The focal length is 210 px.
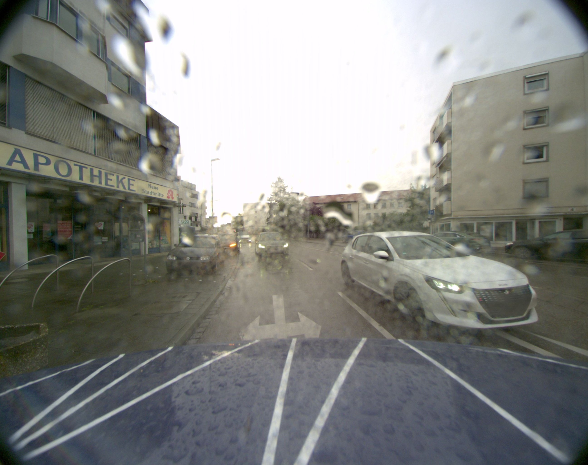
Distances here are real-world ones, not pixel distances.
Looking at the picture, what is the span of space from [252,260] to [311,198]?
173 feet

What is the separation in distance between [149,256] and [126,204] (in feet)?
10.3

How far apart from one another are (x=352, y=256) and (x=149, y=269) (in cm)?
853

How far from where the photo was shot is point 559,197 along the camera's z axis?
15.9 metres

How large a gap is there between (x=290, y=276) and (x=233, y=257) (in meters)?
6.88

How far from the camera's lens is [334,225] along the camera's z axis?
38.2 metres

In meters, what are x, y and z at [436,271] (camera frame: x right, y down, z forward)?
(2.30, 0.59, 3.35)

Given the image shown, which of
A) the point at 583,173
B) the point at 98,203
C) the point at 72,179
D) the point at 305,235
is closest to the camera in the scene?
the point at 72,179

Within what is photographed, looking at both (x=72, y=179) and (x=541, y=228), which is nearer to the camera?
(x=72, y=179)

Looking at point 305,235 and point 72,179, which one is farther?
point 305,235

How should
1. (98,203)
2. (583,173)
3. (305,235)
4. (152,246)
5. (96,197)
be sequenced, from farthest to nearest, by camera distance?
(305,235) → (583,173) → (152,246) → (98,203) → (96,197)

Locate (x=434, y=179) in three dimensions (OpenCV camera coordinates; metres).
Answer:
(17.28, -6.90, 25.64)

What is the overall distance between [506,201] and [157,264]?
25406mm

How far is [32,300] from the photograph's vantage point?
4.74 metres

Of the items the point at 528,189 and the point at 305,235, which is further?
the point at 305,235

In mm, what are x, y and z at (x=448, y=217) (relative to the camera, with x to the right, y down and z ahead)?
(14985, -1687, 20223)

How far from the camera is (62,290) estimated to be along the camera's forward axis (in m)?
5.53

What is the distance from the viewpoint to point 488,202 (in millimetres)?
17468

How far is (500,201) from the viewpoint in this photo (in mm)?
17152

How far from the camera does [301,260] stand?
11.4 meters

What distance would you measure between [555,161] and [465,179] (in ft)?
18.5

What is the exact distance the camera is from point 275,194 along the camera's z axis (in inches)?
2233

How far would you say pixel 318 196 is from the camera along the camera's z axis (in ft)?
205
